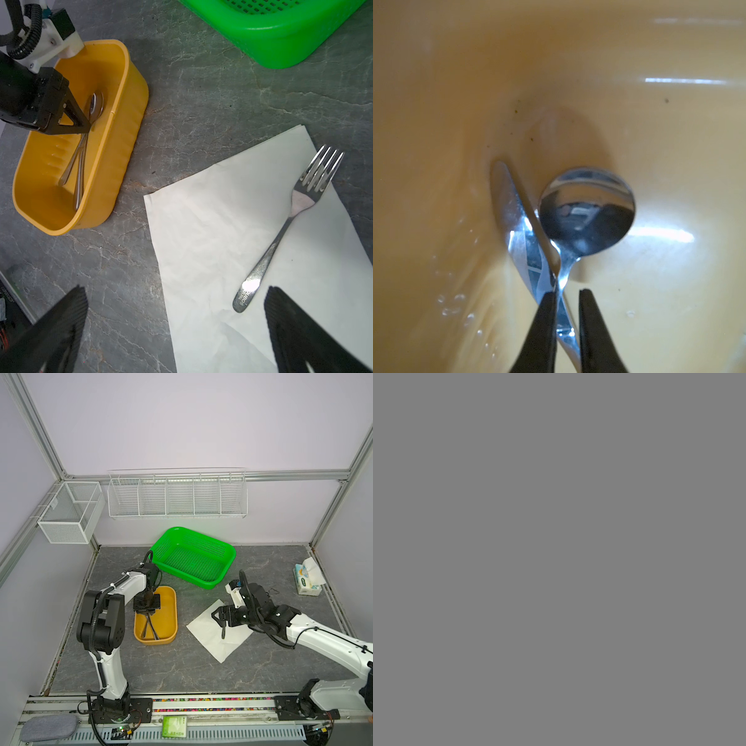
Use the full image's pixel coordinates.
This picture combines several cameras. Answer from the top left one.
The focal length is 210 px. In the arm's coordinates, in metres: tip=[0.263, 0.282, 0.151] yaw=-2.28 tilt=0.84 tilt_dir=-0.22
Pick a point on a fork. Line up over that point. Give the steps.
Fork: pixel (290, 219)
Where the gripper would land: (234, 265)
Error right in the picture ≈ 0.054 m
Error up in the picture ≈ 0.040 m
Picture right, in the arm's axes = (cos(yaw), sin(yaw)) = (cos(-2.28), sin(-2.28)) = (-0.651, -0.759)
Picture up, in the arm's axes = (-sin(yaw), cos(yaw)) = (0.759, -0.651)
Move = error right × picture right + error up × picture up = 0.054 × (-0.651, -0.759) + 0.040 × (0.759, -0.651) = (-0.005, -0.067) m
New position = tip + move = (0.263, 0.282) + (-0.005, -0.067) = (0.258, 0.215) m
Distance to move = √((-0.005)² + (-0.067)²) = 0.067 m
Lined up before moving (within 0.02 m)? 0.067 ≥ 0.02, so no
